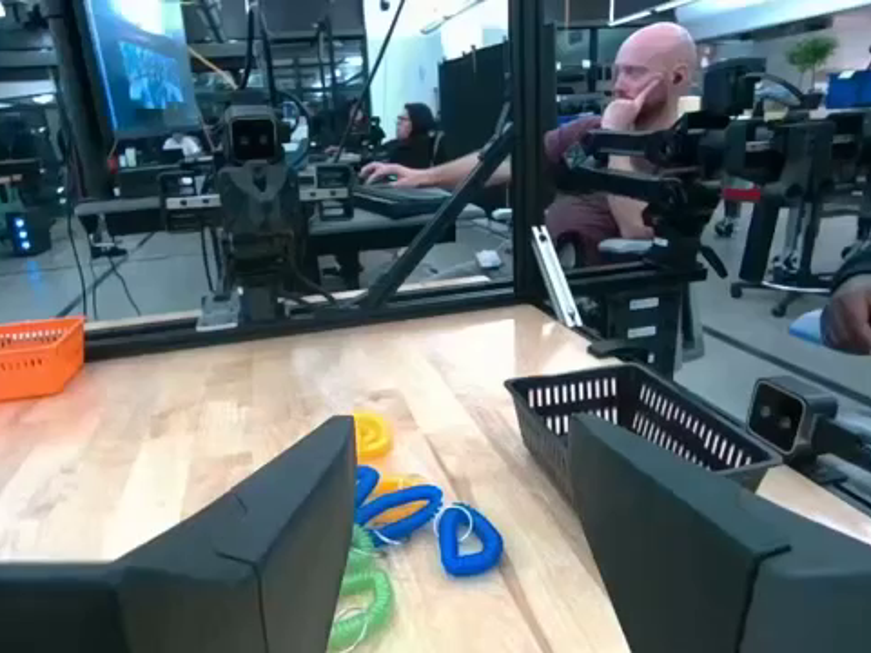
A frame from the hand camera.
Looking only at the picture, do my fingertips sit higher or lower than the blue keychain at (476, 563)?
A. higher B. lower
A. higher
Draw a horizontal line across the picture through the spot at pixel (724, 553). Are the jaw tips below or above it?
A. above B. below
A. above
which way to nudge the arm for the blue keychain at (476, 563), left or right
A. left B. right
B. right
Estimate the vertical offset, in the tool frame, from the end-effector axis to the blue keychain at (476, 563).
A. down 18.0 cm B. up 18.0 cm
A. down 18.0 cm
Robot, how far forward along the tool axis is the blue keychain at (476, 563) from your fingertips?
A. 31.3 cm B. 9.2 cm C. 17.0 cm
C. 17.0 cm
